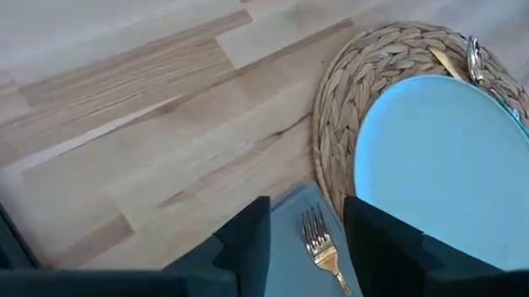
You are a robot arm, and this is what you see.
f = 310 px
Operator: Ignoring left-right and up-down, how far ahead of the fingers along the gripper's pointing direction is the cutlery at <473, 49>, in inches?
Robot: 12.9 in.
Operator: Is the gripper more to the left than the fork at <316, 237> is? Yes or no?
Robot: Yes.
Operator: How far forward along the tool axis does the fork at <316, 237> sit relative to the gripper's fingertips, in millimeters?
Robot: 155 mm.
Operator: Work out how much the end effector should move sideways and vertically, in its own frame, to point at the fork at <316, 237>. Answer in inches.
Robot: Right 0.8 in, down 4.5 in.
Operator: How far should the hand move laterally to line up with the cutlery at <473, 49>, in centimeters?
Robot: Right 23.8 cm.
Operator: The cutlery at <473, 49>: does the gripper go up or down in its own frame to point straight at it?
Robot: Up.
